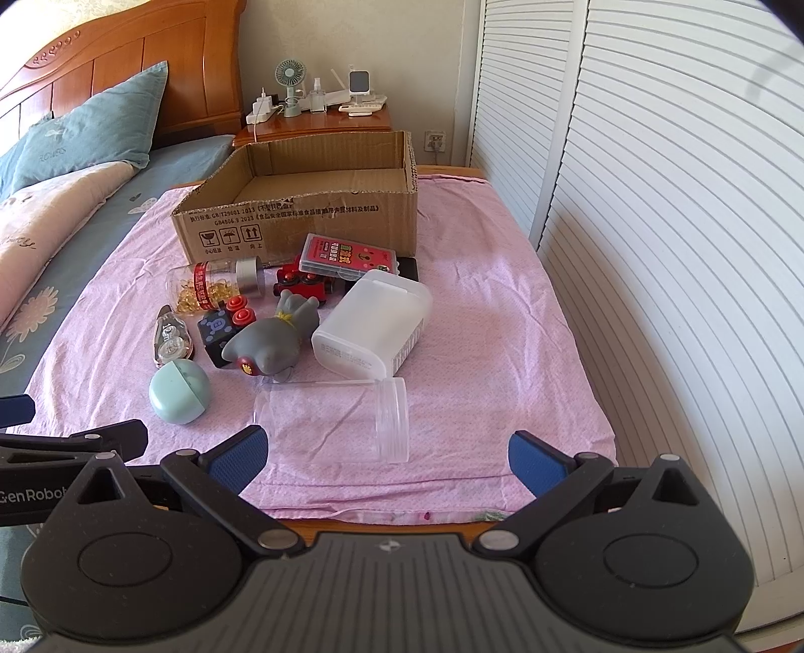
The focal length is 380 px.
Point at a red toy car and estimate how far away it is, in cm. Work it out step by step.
Pixel: (305, 284)
Endpoints: (276, 273), (333, 284)
Size in the image = sqrt((333 - 276)^2 + (284 - 273)^2) = 58 px
True size: about 5.3 cm
Distance = focal length * true size / size in the image = 380 * 5.3 / 58 = 34.7 cm
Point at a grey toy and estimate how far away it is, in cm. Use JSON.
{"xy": [266, 347], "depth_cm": 25.0}
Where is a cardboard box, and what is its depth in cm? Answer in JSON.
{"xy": [252, 216], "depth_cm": 33.1}
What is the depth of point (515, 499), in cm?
21.3
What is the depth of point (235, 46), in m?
0.86
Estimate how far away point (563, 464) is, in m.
0.09
